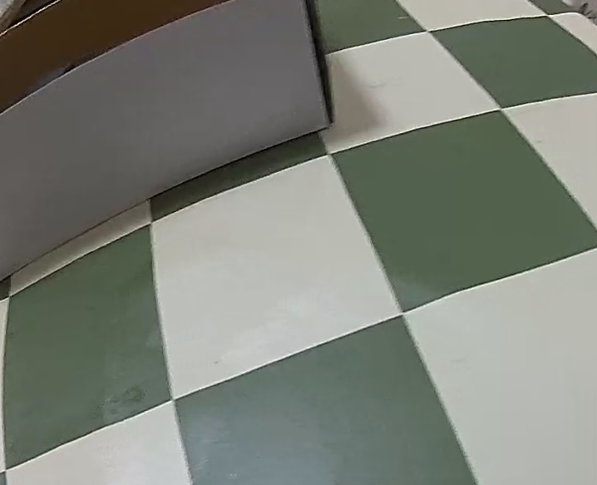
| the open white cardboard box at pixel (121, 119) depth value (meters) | 0.179 |
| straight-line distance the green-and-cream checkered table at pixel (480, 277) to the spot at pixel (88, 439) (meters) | 0.136 |
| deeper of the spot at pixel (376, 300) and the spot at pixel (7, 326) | spot at pixel (7, 326) |
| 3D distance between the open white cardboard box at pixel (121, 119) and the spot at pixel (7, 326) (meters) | 0.095 |
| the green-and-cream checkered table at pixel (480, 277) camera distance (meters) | 0.151 |
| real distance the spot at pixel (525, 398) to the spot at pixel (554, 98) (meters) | 0.143 |
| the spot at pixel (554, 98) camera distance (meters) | 0.201 |
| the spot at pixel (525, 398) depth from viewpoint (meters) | 0.124 |
